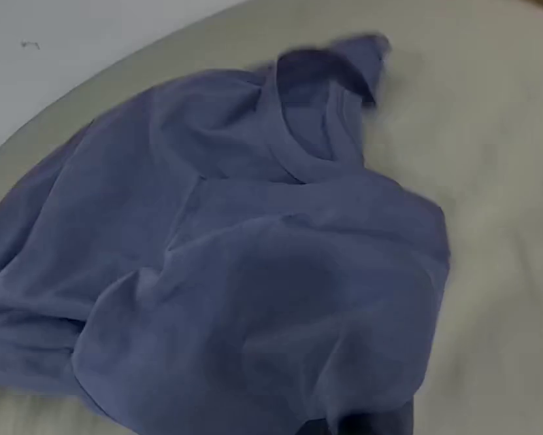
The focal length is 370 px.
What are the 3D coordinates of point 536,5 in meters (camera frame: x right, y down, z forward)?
(0.271, -0.246, 0.294)

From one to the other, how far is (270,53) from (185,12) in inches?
19.96

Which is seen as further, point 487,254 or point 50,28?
point 50,28

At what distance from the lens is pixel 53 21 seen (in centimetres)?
71.3

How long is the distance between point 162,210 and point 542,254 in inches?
8.49

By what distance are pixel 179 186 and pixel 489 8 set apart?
1.170 ft

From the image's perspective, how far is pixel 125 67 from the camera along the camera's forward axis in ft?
2.073

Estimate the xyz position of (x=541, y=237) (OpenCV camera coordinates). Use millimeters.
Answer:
(121, 6, 138)

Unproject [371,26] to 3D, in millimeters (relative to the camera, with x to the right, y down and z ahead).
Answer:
(96, -202, 349)

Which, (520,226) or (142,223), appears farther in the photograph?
(142,223)

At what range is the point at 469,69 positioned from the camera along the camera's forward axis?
244 millimetres

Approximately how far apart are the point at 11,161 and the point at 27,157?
0.323ft

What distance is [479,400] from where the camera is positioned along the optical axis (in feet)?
0.358

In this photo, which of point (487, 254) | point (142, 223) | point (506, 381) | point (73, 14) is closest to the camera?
point (506, 381)

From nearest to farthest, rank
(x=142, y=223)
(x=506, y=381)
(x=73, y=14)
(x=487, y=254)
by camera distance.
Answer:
1. (x=506, y=381)
2. (x=487, y=254)
3. (x=142, y=223)
4. (x=73, y=14)

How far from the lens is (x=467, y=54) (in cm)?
25.9

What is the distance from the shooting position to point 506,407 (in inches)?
4.03

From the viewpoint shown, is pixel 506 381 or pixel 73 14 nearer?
pixel 506 381

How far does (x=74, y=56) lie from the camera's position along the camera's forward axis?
0.786 meters

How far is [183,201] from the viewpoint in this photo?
235 millimetres

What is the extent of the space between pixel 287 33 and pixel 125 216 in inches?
11.75

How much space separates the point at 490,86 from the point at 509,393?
0.210m

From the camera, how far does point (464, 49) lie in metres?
0.266
